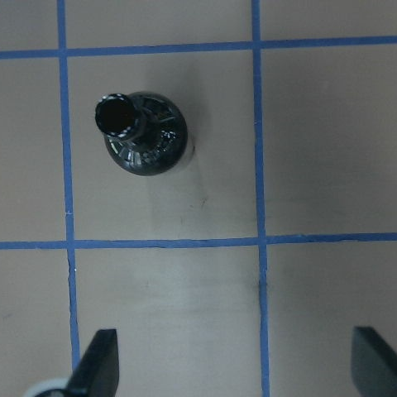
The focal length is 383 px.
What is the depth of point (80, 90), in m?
0.474
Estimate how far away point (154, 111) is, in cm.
30.8
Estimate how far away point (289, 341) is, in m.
0.481
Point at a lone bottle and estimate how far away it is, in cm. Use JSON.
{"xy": [137, 135], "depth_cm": 24.1}
